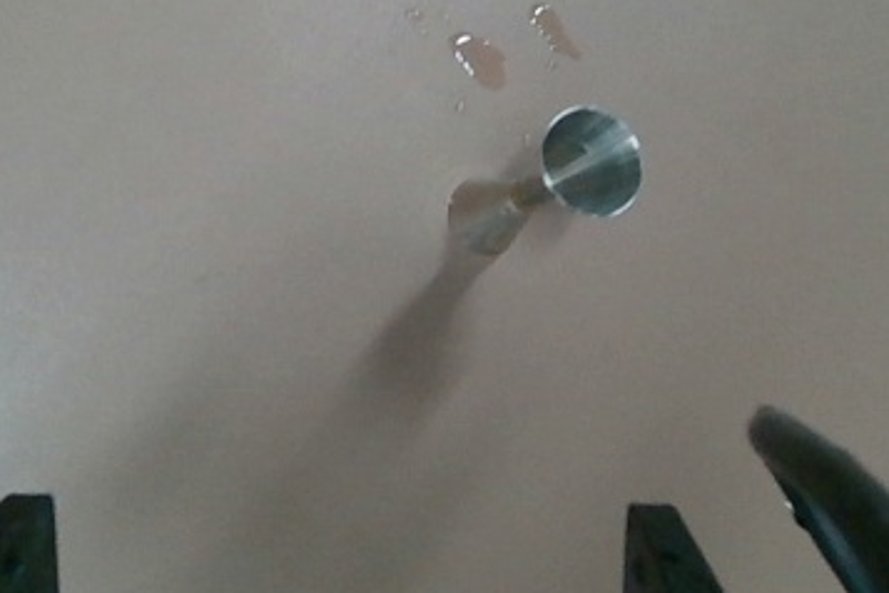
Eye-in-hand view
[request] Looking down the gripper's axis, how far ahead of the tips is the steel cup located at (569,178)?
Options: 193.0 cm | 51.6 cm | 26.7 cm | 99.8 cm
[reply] 26.7 cm
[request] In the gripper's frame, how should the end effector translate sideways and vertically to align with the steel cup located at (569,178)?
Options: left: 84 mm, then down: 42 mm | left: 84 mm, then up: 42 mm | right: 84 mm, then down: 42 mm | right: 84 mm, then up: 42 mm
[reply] right: 84 mm, then up: 42 mm
